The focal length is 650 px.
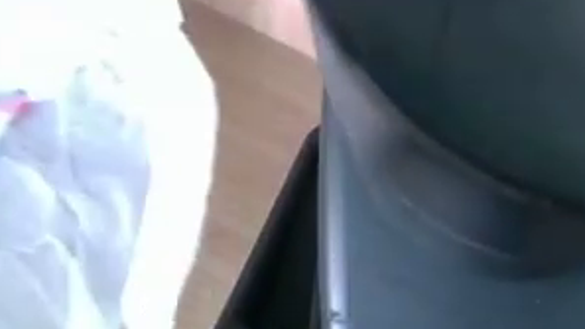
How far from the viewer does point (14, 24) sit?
0.477 metres

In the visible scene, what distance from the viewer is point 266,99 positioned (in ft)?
1.867

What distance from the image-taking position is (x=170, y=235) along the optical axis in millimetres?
480

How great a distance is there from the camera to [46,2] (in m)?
0.446

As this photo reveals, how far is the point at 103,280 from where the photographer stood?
1.464 feet

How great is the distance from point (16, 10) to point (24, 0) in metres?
0.014

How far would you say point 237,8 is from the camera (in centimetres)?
56.3

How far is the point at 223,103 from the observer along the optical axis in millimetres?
566

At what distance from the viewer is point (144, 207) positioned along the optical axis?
1.548 feet

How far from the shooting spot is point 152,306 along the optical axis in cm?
45.2

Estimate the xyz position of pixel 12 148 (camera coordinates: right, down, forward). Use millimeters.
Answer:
(-195, -11, 496)

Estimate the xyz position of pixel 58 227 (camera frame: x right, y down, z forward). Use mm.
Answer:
(-155, 43, 467)

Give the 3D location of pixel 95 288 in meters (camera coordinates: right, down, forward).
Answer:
(-0.125, 0.081, 0.445)

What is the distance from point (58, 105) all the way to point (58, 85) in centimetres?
1.4
